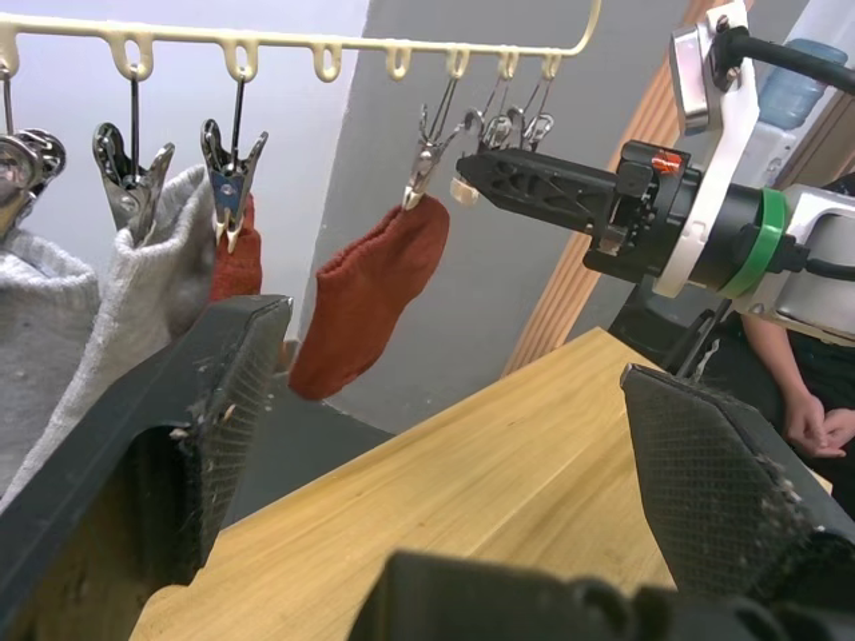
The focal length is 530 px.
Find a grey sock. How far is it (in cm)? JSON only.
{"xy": [48, 290], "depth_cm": 14.8}
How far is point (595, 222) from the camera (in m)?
0.216
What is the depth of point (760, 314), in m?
0.216
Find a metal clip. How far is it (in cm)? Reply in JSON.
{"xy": [242, 172], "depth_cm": 18.3}
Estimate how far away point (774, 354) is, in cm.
92.4
